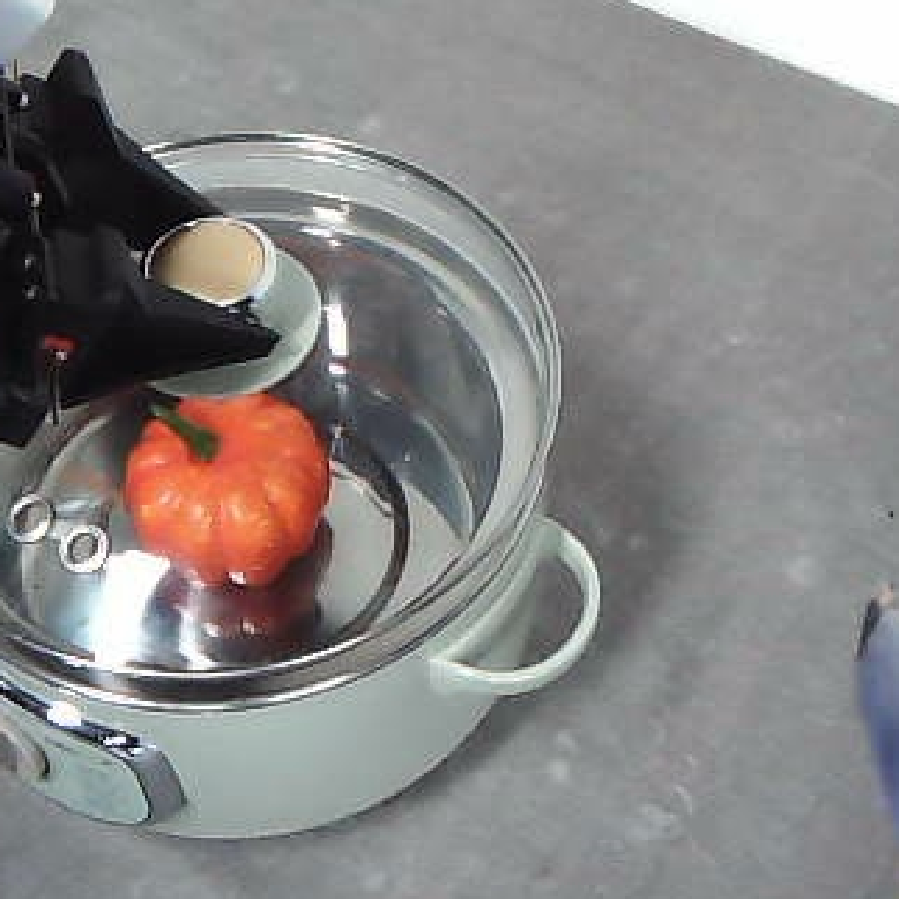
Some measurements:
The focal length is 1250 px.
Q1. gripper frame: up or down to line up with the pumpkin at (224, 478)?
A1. Move the gripper down.

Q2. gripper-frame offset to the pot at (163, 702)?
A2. Go 8.2 centimeters to the left, 16.4 centimeters down and 22.0 centimeters forward.

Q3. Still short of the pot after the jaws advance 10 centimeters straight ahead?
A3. yes

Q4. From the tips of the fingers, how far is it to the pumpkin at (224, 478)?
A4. About 35.8 centimeters.

